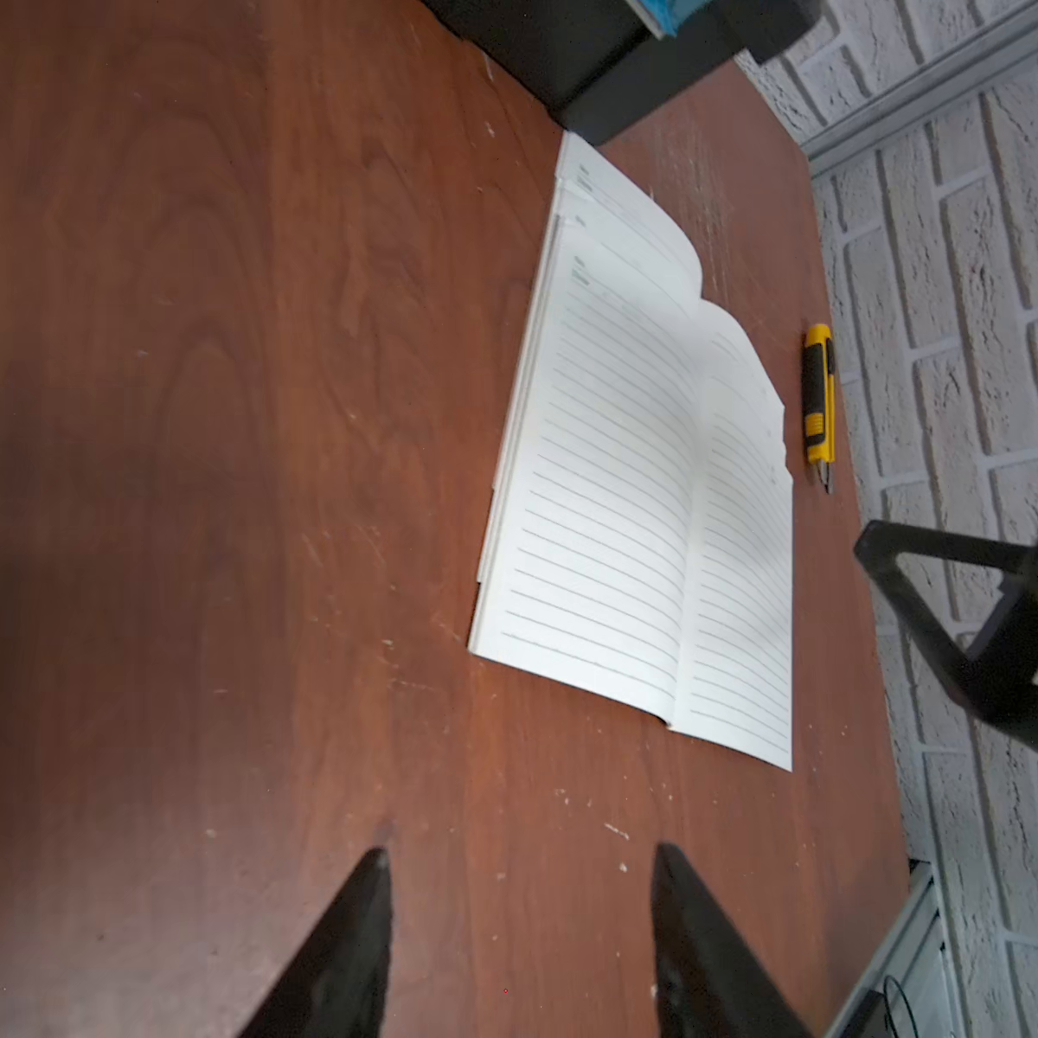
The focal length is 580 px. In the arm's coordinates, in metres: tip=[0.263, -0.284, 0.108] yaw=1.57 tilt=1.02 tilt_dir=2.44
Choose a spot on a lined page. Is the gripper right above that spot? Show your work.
Lined page: at (581, 592)
Going straight down, the gripper lands at: (273, 794)
Error right in the image ~ 0.129 m
Error up in the image ~ 0.064 m
Image right, in the arm's axes = (cos(yaw), sin(yaw)) = (cos(1.57), sin(1.57)) = (0.001, 1.000)
Image up, in the arm's axes = (-sin(yaw), cos(yaw)) = (-1.000, 0.001)
Move = error right * image right + error up * image up = 0.129 * (0.001, 1.000) + 0.064 * (-1.000, 0.001) = (-0.064, 0.129) m
New position = tip + move = (0.263, -0.284) + (-0.064, 0.129) = (0.199, -0.155) m
Distance to move = sqrt((-0.064)**2 + 0.129**2) = 0.144 m
Lined up (within 0.02 m)? 0.144 >= 0.02, so no
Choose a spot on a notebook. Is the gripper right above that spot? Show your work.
Notebook: at (634, 578)
Going straight down, the gripper lands at: (273, 794)
Error right in the image ~ 0.169 m
Error up in the image ~ 0.074 m
Image right, in the arm's axes = (cos(yaw), sin(yaw)) = (cos(1.57), sin(1.57)) = (0.001, 1.000)
Image up, in the arm's axes = (-sin(yaw), cos(yaw)) = (-1.000, 0.001)
Move = error right * image right + error up * image up = 0.169 * (0.001, 1.000) + 0.074 * (-1.000, 0.001) = (-0.074, 0.169) m
New position = tip + move = (0.263, -0.284) + (-0.074, 0.169) = (0.189, -0.115) m
Distance to move = sqrt((-0.074)**2 + 0.169**2) = 0.184 m
Lined up (within 0.02 m)? 0.184 >= 0.02, so no
